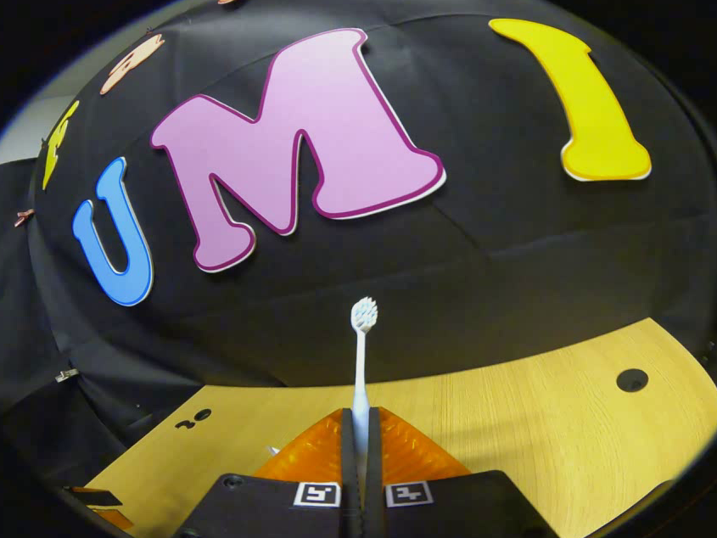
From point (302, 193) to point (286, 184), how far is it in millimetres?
23

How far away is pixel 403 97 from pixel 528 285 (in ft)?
0.981

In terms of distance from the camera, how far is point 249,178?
29.6 centimetres

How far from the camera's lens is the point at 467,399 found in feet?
1.079

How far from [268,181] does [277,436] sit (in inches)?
17.49

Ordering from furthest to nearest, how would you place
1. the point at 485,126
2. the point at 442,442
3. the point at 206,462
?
the point at 206,462, the point at 442,442, the point at 485,126

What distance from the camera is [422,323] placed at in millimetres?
357

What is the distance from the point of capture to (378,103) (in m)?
0.247

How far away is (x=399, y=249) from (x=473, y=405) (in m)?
0.265

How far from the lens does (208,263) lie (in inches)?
13.83

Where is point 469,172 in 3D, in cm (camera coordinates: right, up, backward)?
(12.0, 12.1, -26.5)

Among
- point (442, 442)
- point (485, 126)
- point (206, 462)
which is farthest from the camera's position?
point (206, 462)

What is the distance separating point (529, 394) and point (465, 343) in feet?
0.435

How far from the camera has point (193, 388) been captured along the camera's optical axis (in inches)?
23.97

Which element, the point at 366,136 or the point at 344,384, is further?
the point at 344,384

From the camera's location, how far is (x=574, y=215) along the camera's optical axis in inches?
10.08

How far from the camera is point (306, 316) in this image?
0.378 metres

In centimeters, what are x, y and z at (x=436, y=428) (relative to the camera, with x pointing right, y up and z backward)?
(10.5, -23.8, -29.4)

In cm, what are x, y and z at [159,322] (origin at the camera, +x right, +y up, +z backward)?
(-41.2, -11.4, -44.6)

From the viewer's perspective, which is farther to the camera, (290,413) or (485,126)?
(290,413)

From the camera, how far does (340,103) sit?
0.252 metres

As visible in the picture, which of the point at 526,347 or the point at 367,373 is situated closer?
the point at 526,347

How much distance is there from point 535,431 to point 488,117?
415mm
